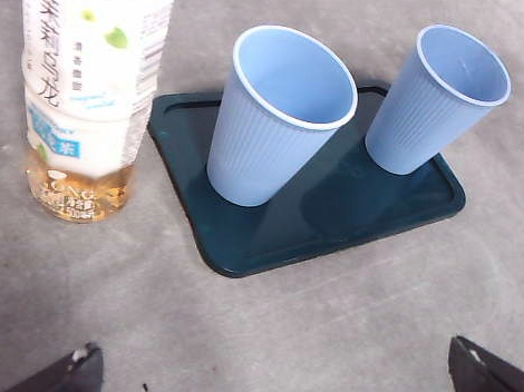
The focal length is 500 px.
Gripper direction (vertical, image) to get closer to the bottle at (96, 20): up.
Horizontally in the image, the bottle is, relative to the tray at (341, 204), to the left.
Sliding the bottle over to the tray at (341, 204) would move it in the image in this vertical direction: down.
